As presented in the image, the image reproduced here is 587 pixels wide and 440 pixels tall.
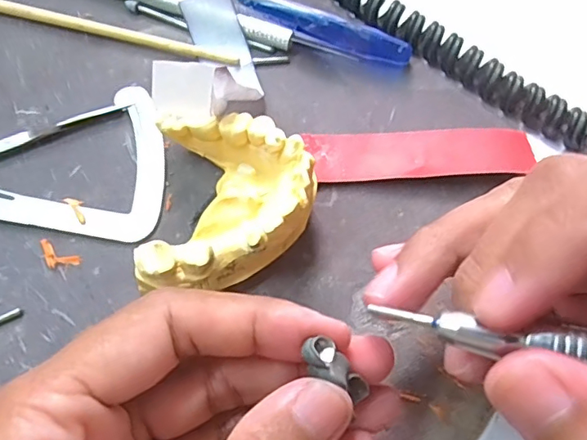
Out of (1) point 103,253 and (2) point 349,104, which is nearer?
(1) point 103,253

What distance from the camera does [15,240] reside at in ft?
0.598

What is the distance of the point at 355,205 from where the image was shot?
0.612ft

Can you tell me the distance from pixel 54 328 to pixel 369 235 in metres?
0.109

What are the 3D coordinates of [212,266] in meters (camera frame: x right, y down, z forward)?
(-0.025, 0.014, 0.164)

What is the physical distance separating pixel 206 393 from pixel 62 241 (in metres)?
0.084

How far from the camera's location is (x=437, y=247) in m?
0.131

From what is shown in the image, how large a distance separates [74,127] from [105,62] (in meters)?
0.031

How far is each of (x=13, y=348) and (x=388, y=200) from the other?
13.4cm

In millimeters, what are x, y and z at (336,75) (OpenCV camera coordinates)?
(17, -57, 207)

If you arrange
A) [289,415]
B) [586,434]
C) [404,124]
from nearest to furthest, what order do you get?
[586,434] < [289,415] < [404,124]

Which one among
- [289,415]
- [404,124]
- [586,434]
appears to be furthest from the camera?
[404,124]

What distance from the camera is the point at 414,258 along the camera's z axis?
13.1 cm

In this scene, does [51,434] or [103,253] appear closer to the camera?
[51,434]

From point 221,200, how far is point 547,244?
10.5 centimetres

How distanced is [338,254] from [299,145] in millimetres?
40

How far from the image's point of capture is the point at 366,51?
203 mm

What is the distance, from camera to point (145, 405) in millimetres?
130

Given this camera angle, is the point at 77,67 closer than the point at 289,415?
No

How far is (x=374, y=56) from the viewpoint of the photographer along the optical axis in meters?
0.203

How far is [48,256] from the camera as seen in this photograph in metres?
0.179

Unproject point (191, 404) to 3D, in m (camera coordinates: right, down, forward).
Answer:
(-0.026, 0.046, 0.132)

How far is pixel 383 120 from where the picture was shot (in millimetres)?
200
